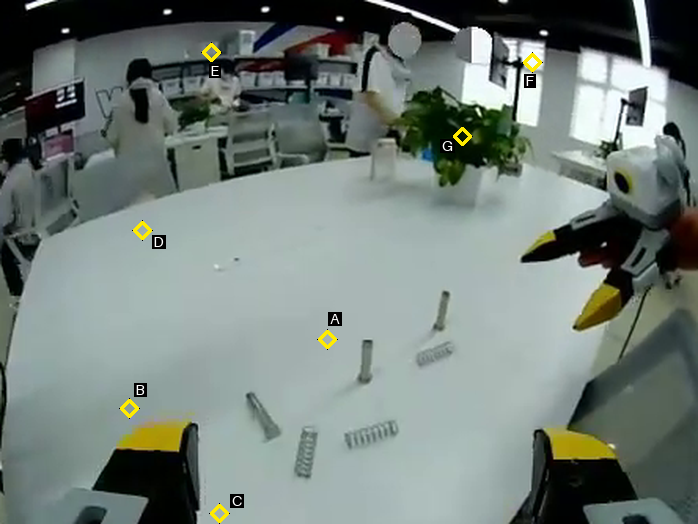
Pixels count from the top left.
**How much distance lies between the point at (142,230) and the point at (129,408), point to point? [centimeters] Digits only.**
59.1

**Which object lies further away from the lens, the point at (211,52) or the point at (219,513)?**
point at (211,52)

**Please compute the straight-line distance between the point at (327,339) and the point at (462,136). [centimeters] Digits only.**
66.1

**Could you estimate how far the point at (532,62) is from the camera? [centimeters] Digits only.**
442.3

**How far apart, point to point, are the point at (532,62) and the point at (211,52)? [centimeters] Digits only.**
553.9

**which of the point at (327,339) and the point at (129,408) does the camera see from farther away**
point at (327,339)

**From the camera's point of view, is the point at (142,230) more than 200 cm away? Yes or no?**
no

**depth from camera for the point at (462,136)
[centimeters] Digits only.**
80.2

